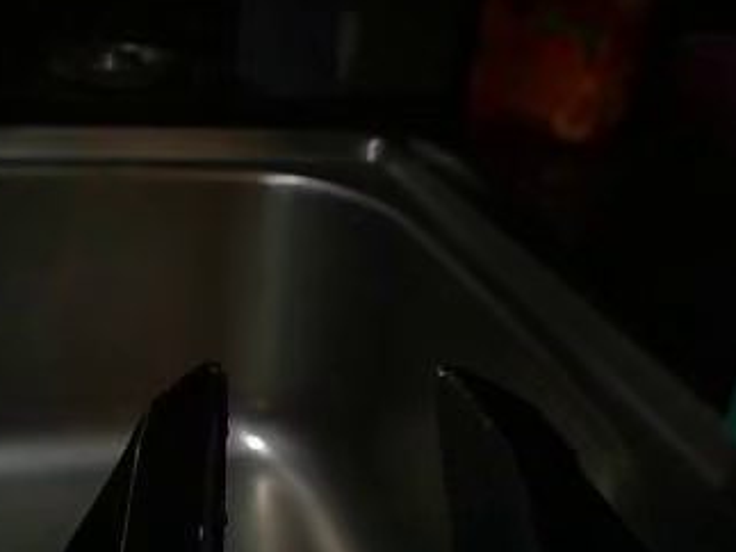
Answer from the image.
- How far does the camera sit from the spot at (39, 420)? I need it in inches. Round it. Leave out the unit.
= 21
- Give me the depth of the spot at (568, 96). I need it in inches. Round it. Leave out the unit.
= 20
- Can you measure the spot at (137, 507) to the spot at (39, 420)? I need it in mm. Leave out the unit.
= 493
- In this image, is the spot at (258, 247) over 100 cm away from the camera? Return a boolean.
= False
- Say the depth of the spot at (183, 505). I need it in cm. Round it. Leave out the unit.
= 8
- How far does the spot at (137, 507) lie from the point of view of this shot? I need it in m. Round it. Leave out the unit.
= 0.08
